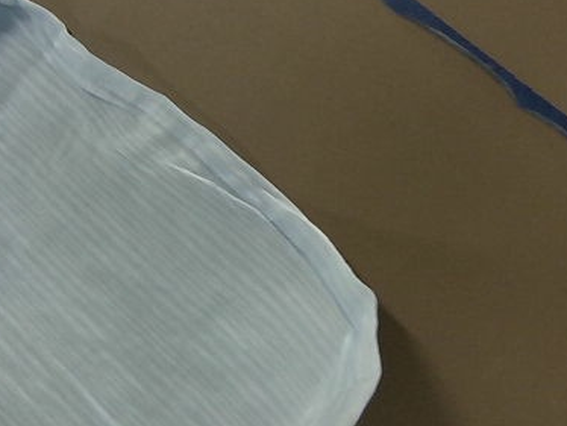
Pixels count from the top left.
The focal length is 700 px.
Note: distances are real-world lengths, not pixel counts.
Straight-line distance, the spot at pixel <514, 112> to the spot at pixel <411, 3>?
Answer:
6 cm.
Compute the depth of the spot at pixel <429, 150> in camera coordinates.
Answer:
30 cm.
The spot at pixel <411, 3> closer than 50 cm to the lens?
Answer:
Yes.
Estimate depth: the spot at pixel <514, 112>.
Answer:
30 cm.
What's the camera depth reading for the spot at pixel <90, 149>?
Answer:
34 cm.
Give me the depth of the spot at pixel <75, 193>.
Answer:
34 cm.
